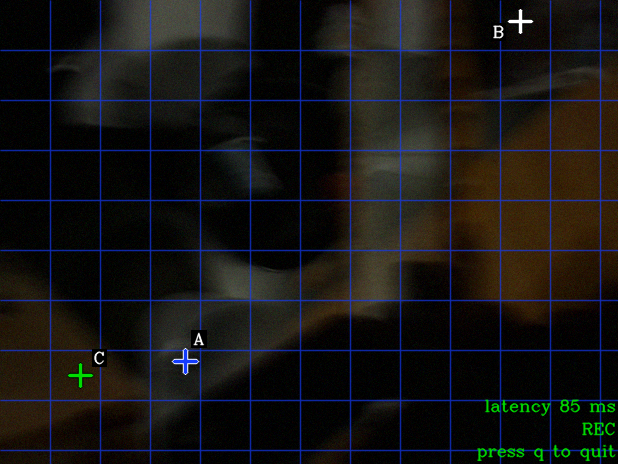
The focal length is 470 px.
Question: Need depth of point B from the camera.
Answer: 1.07 m.

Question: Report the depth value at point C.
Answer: About 1.55 m from the camera.

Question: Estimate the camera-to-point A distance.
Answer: Roughly 0.92 m.

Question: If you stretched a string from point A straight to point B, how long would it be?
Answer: That's roughly 1.04 m.

